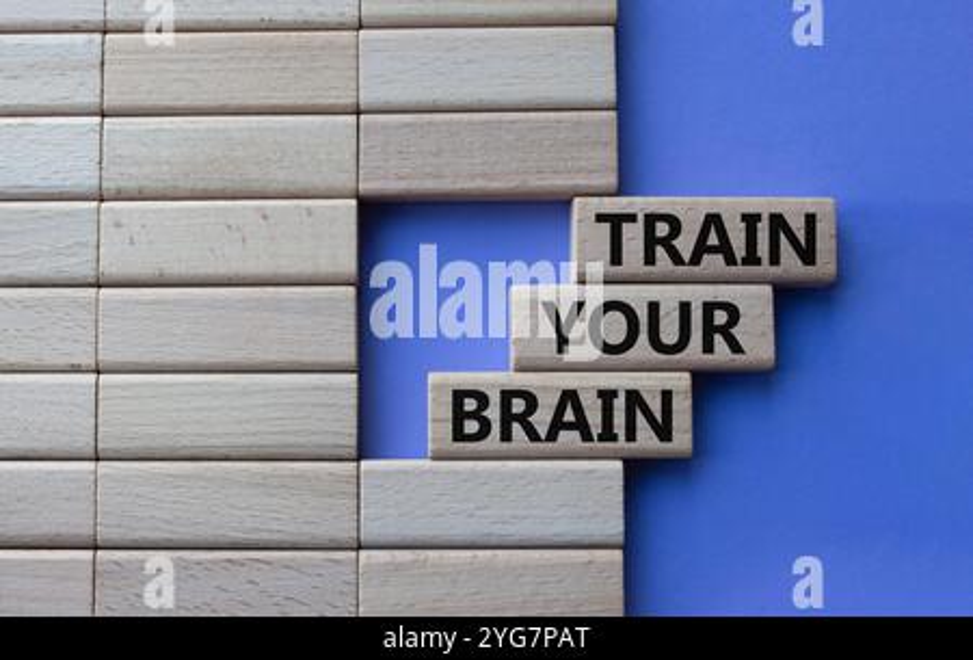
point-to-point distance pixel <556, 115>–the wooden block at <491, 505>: 116 mm
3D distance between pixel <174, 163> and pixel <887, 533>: 235 mm
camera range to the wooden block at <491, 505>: 505 mm
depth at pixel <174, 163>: 515 mm
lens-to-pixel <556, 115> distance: 515 mm
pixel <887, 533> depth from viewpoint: 510 mm
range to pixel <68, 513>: 507 mm
